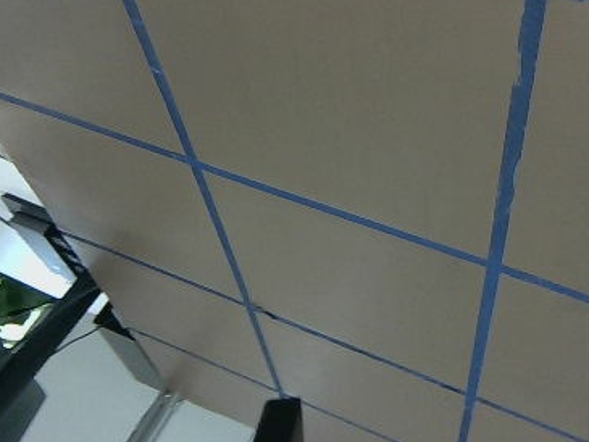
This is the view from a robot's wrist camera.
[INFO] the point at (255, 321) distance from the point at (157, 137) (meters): 0.295
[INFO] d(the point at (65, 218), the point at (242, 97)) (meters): 0.409
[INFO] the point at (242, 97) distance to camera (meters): 0.478
